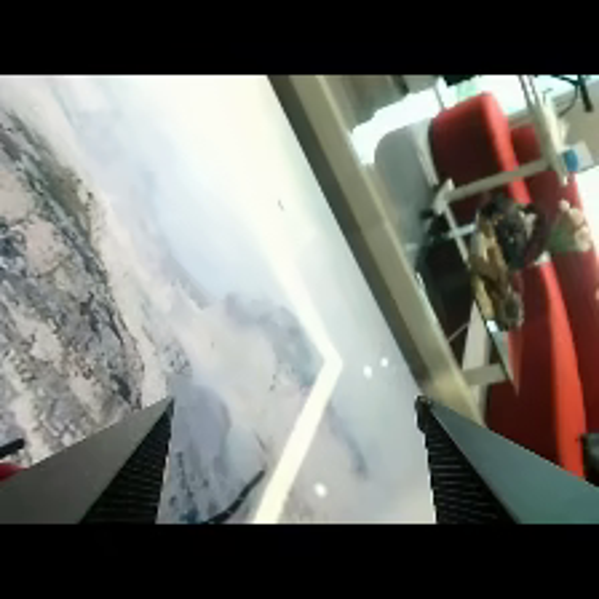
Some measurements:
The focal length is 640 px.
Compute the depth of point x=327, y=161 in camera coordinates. Approx. 2.3 feet
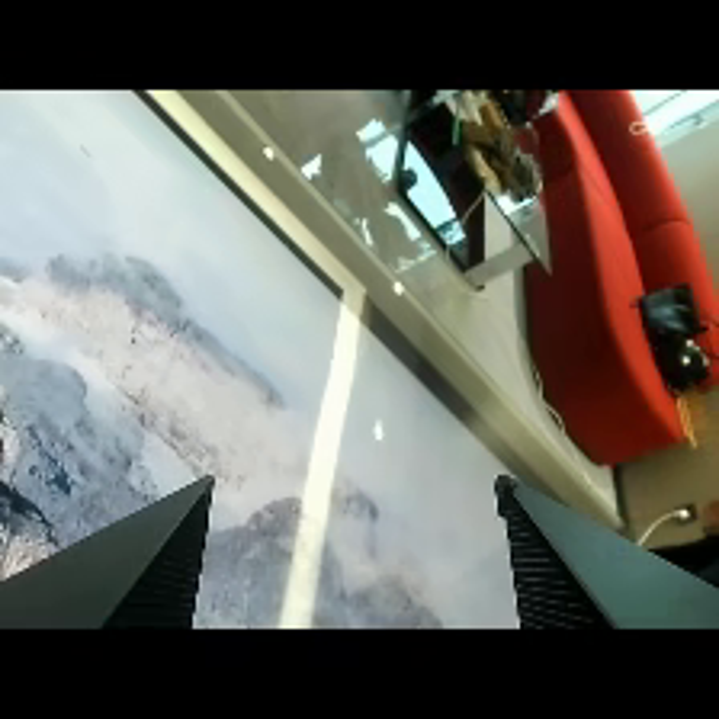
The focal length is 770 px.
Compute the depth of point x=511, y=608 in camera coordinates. Approx. 2.9 feet
